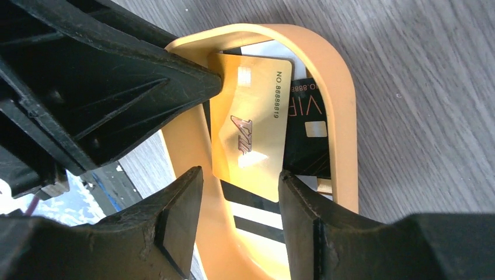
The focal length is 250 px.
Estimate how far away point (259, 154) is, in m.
0.15
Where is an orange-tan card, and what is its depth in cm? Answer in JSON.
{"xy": [250, 104], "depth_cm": 14.3}
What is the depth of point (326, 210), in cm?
8.3
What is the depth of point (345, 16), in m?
0.11
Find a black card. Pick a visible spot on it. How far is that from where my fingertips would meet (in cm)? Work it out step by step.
Where the fingertips would meet: pixel (239, 173), depth ≈ 14.9 cm
Black card: pixel (306, 154), depth ≈ 13.6 cm
Forward = object depth - fingertip depth = 13.6 - 14.9 = -1.3 cm
Right of the fingertips ≈ 3.7 cm
Down from the fingertips ≈ -1.2 cm
Total distance = √(forward² + right² + down²) = √((-1.3)² + 3.7² + (-1.2)²) = 4.1 cm
